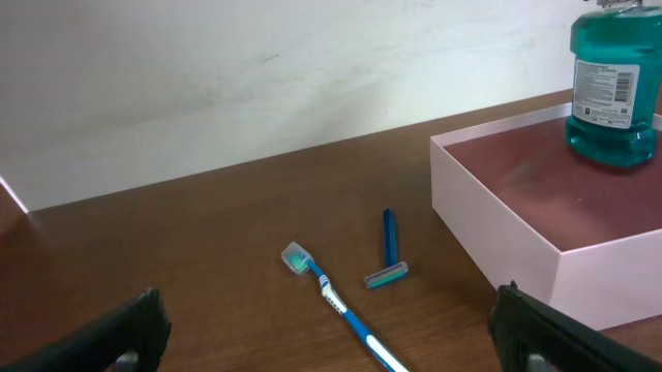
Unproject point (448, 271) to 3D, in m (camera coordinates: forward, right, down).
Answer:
(0.316, 0.110, 0.080)

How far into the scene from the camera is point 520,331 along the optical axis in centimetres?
8.1

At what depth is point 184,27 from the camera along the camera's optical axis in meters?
0.514

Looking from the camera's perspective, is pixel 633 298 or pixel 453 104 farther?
pixel 453 104

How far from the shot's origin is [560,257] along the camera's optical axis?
197 millimetres

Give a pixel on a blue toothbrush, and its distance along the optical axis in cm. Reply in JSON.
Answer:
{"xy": [336, 305], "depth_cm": 29.7}

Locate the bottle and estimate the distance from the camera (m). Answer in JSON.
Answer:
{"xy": [613, 88], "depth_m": 0.294}

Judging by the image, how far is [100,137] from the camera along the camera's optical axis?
22.83 inches

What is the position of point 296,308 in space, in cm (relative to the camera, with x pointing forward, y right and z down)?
(31.3, -3.4, 11.3)

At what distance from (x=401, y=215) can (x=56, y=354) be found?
0.368 meters

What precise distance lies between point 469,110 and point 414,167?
0.227 m

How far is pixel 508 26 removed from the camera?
0.562m

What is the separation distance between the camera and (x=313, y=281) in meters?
0.338

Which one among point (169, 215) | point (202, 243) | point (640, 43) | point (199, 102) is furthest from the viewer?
point (199, 102)

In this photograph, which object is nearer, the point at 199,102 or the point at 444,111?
the point at 199,102

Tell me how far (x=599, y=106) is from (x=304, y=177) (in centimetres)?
37.4

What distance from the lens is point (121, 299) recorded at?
1.213 ft

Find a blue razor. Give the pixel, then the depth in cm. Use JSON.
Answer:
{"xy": [388, 253], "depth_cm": 34.6}

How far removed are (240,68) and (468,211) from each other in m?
0.425

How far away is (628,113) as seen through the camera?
11.62 inches
